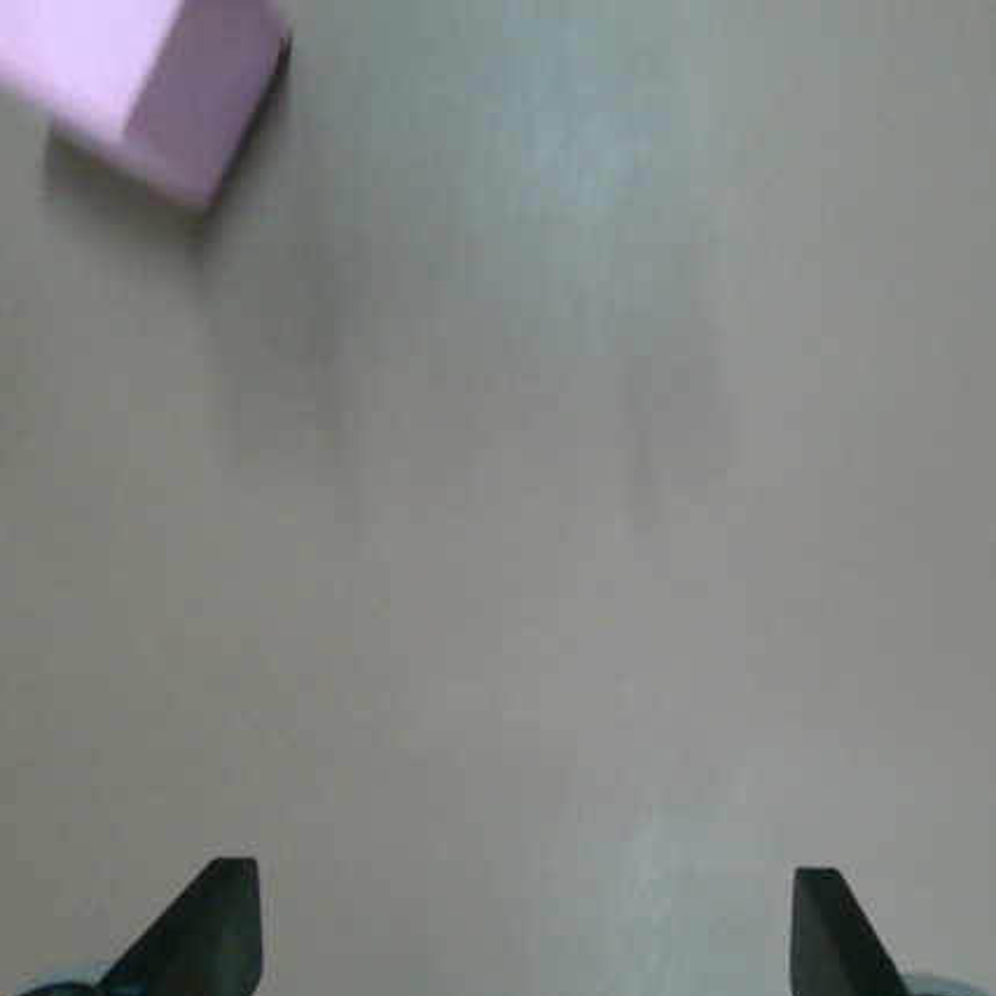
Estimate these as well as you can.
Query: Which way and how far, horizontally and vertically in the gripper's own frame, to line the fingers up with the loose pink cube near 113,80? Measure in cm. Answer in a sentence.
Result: The sideways and vertical offset from the gripper's axis to the loose pink cube near 113,80 is 11.5 centimetres left and 18.6 centimetres up.
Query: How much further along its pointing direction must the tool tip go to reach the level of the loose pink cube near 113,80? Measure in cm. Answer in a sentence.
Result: The gripper's remaining advance to be level with the loose pink cube near 113,80 is 9.1 centimetres.
